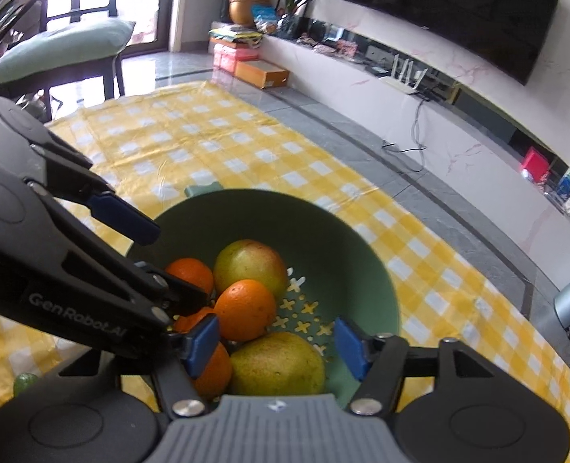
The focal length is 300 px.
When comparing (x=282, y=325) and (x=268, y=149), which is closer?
(x=282, y=325)

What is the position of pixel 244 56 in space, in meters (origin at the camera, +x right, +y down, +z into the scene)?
(-0.270, -1.214, 1.832)

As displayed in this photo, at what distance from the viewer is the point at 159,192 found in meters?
0.35

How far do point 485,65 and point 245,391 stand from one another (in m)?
1.77

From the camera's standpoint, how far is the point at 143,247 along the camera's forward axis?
20.2 cm

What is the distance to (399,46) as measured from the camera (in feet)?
4.78

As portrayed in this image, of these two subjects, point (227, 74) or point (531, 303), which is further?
point (227, 74)

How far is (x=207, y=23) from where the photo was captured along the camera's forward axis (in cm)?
216.5

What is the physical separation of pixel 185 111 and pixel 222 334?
1.485ft

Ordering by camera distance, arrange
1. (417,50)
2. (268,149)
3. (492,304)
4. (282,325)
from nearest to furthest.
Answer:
(282,325) < (492,304) < (268,149) < (417,50)

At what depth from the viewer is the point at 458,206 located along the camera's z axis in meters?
1.29

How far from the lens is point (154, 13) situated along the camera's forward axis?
193.2 cm

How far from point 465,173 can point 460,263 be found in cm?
119.1

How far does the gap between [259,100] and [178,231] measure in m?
1.57

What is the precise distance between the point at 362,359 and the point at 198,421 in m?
0.06

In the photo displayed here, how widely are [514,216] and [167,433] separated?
163.4 cm

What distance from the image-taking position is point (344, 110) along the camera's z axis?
1.66 metres

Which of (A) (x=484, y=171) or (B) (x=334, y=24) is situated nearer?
(A) (x=484, y=171)

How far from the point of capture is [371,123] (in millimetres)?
1571

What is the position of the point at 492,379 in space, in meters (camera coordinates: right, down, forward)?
(0.053, 0.036, 0.056)

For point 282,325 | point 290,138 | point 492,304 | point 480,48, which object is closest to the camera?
point 282,325

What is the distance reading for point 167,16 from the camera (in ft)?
6.55

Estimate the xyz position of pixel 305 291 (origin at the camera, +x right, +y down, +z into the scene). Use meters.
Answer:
(0.020, 0.057, 0.287)
